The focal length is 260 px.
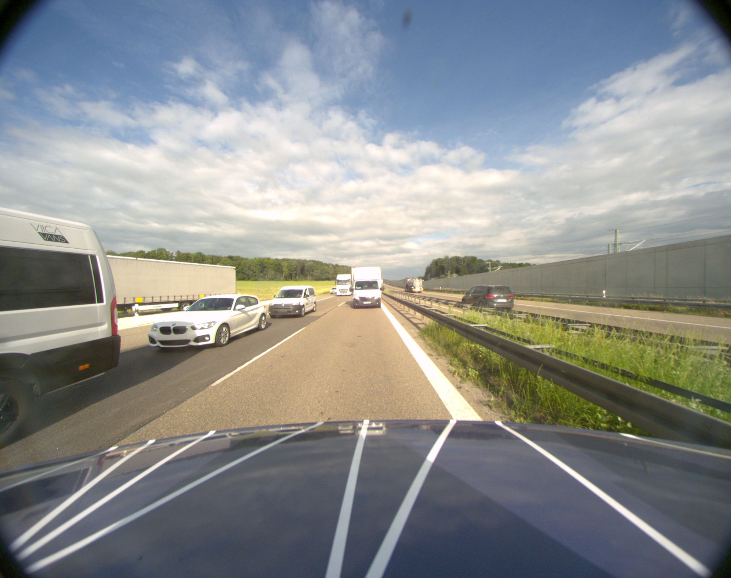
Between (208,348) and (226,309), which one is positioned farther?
(226,309)

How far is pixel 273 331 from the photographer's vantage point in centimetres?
1021

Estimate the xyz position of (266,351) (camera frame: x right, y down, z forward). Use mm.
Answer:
(-2738, 1615, 6990)

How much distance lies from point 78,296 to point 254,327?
5932 mm

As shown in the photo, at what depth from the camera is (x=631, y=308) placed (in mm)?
19427

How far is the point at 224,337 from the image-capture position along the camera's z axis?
716 centimetres

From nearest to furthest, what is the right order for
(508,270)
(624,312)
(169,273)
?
(624,312) < (169,273) < (508,270)

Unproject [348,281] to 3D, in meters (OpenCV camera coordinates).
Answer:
(-3.55, -1.89, 48.17)

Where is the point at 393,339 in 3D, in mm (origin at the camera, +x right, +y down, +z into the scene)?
(833, 1495, 8066)

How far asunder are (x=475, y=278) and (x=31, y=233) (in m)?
61.7

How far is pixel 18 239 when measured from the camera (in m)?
2.83

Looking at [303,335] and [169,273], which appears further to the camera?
[169,273]

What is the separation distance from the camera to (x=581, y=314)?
14.7m

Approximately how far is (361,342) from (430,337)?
2058 mm

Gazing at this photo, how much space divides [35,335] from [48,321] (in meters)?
0.16

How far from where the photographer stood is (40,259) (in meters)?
2.98

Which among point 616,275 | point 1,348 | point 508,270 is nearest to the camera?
point 1,348

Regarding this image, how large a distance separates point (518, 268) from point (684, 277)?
875 inches

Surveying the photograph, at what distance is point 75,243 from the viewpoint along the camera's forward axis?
3.39 m

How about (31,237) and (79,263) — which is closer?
(31,237)

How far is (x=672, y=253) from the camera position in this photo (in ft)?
69.1

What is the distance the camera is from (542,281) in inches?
1457

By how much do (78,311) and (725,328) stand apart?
62.4ft
